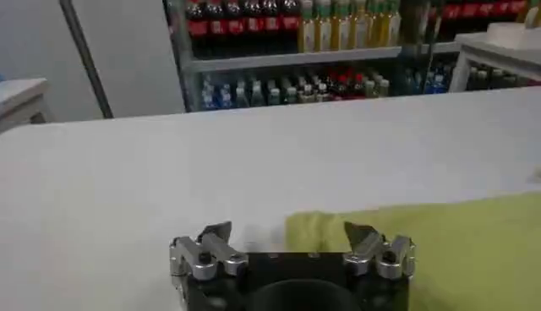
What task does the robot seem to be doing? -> It seems to be handling or about to pick up a cloth on a table.
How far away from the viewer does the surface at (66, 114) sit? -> 67.0 inches
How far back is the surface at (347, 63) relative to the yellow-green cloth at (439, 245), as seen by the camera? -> 43.7 inches
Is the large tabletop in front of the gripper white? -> Yes, it is white
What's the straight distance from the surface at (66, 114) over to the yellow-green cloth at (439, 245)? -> 81.2 inches
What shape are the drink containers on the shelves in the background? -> Tall with narrow necks
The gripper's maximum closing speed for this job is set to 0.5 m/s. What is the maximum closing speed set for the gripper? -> 0.5 m/s
